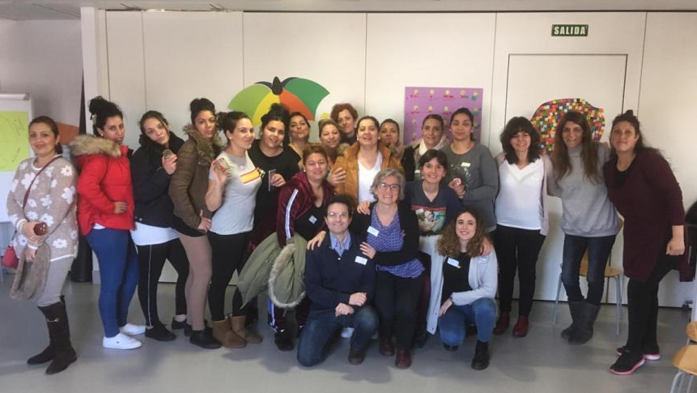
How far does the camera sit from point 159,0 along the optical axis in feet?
13.2

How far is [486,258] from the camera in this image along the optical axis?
10.1 feet

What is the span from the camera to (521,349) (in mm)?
3315

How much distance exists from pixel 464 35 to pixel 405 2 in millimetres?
619

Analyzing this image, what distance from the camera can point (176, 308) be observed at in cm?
365

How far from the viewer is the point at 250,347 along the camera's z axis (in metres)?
3.28

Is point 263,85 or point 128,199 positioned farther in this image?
point 263,85

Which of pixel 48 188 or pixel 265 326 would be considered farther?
pixel 265 326

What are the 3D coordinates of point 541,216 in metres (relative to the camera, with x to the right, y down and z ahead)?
(1.32, 0.14, 3.42)

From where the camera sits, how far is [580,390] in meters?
2.79

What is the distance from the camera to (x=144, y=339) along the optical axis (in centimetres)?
337

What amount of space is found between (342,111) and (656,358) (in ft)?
8.96

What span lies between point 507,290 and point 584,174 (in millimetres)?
964

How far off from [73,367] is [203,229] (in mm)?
1114

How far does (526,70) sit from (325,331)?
2727mm

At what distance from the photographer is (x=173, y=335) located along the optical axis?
3390 millimetres

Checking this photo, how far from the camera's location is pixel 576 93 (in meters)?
4.15

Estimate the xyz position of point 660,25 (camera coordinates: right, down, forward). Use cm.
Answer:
(251, -137, 401)

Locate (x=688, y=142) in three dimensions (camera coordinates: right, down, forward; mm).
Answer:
(2791, -445, 4088)

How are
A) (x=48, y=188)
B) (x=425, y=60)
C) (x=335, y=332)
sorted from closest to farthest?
1. (x=48, y=188)
2. (x=335, y=332)
3. (x=425, y=60)

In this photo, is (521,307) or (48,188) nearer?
(48,188)

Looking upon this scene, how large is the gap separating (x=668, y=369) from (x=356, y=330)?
192cm

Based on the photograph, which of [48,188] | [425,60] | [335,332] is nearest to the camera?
[48,188]
